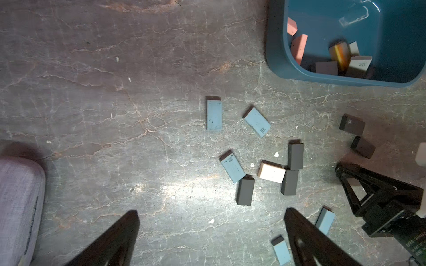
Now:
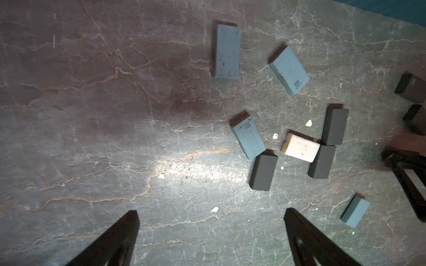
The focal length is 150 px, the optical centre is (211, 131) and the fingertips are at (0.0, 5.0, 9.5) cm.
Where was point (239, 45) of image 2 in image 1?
[221, 110]
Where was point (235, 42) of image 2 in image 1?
[218, 109]
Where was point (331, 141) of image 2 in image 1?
[294, 166]
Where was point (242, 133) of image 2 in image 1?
[227, 165]
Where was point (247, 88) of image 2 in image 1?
[229, 134]
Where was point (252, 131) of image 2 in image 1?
[234, 163]
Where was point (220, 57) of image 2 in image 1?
[209, 118]
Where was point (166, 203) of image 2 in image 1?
[176, 217]
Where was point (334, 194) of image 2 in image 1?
[305, 207]
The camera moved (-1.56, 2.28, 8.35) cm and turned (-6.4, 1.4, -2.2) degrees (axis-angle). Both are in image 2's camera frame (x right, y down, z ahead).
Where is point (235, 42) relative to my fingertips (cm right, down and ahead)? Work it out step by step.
Match in image 1: (218, 109)
Lens distortion: small, but non-square pixels can throw off triangulation
Depth by eye ~ 14.6 cm
Right of the camera ~ 2.3 cm
Down from the camera ~ -8.2 cm
From the fingertips = (right, down, depth) - fingertips = (2.3, -8.2, 14.6) - (0.0, 5.0, 9.5) = (2.3, -13.2, 5.1) cm
Would the fingertips close on that exact spot? no
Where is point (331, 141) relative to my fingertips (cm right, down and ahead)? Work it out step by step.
Match in image 1: (294, 166)
Lens distortion: small
Without the rotation = (294, 166) rotated by (6.4, -1.4, 2.2) degrees = (287, 151)
Shift in x = 287 - 331 = -44 px
Pixels from centre = 287 - 211 = 76 px
Depth = (focal length * move right - pixels from centre * move ahead) / shift = (150 * (-1.56) - 76 * 8.35) / (-44) = (-234 - 634.6) / (-44) = -868.6 / (-44) = 19.7 cm
Right of the camera ~ 15.8 cm
Down from the camera ~ 1.1 cm
From the fingertips = (right, down, depth) - fingertips = (15.8, 1.1, 19.7) - (0.0, 5.0, 9.5) = (15.8, -3.9, 10.2) cm
Would the fingertips close on that exact spot? no
